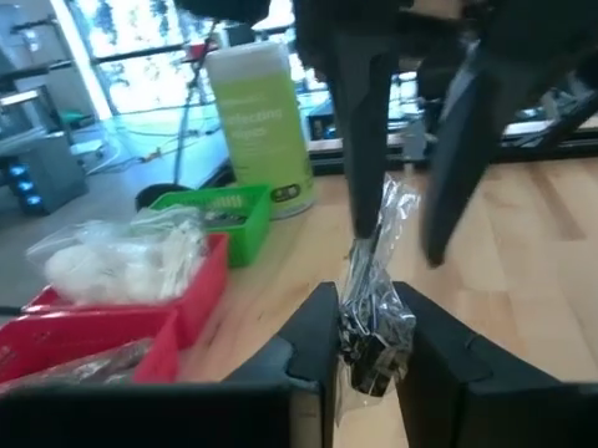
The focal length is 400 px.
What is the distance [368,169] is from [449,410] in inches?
2.54

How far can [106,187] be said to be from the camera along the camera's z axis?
12.184ft

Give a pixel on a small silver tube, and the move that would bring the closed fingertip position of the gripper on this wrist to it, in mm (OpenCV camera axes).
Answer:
[369, 310], offset (-4, -1, -21)

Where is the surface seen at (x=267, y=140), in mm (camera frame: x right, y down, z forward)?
(-38, -103, 500)

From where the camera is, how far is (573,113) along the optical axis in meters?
0.521

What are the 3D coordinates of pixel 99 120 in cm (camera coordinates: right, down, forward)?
(-226.9, -118.6, 478.5)

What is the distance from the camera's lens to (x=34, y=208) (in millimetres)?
3412

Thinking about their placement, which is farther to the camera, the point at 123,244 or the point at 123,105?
the point at 123,105

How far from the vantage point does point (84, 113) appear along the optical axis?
183.38 inches

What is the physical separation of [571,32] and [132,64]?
5.195 m

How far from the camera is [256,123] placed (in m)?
0.490

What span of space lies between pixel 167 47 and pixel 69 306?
472.3cm

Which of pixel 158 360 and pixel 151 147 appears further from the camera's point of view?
pixel 151 147

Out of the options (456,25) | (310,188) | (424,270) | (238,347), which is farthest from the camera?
(310,188)

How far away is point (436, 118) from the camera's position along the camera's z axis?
58.9 cm

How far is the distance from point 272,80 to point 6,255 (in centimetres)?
302.9

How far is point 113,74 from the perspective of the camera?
4.691m

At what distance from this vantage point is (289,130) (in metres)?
0.506
